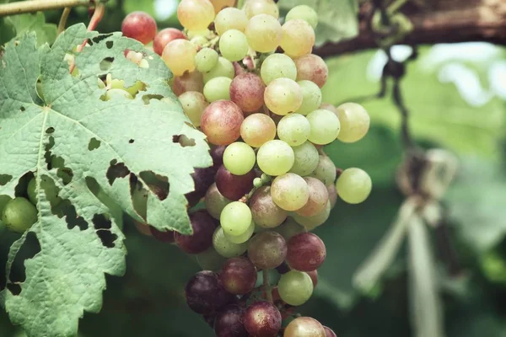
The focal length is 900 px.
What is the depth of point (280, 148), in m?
0.35
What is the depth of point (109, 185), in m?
0.36
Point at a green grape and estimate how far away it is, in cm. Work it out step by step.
Position in the image: (352, 122)
Opposite edges: (352, 103), (352, 141)
Apparent span = 141 - 103 = 38 px
True span ~ 1.7 cm
Distance from the camera = focal length * true span / apparent span = 900 * 1.7 / 38 = 40.3 cm
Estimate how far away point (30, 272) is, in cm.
36.1
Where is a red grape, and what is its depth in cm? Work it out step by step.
Position in the image: (305, 252)
Opposite edges: (288, 264), (322, 241)
Apparent span = sqrt((322 - 288)**2 + (264 - 241)**2) = 41 px
True span ~ 1.6 cm
Distance from the camera = focal length * true span / apparent span = 900 * 1.6 / 41 = 35.1 cm
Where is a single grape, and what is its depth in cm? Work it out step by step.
Position in the image: (206, 292)
Opposite edges: (188, 280), (225, 305)
Apparent span = sqrt((225 - 188)**2 + (305 - 280)**2) = 45 px
True span ~ 1.8 cm
Distance from the camera = focal length * true span / apparent span = 900 * 1.8 / 45 = 36.0 cm
